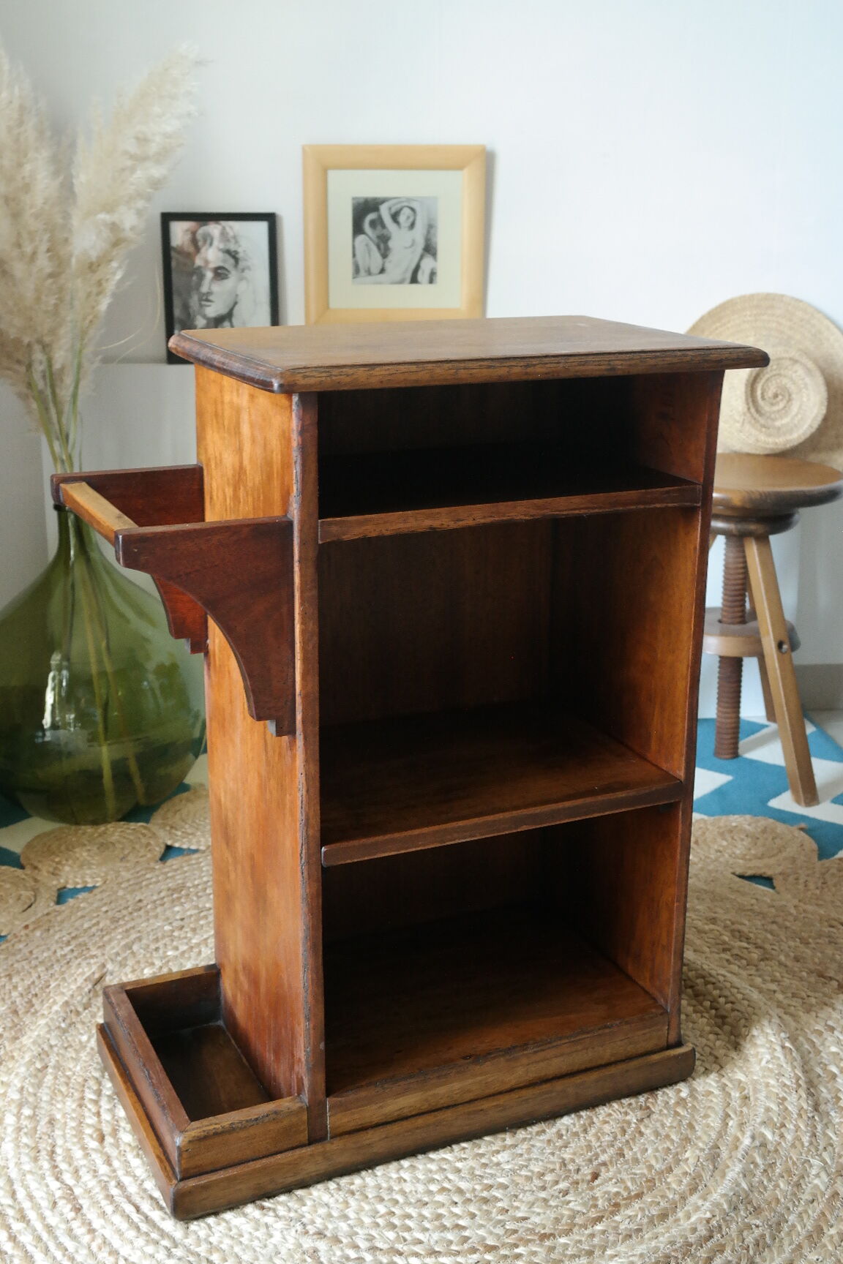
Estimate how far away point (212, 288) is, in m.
2.363
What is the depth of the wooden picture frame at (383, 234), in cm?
236.4
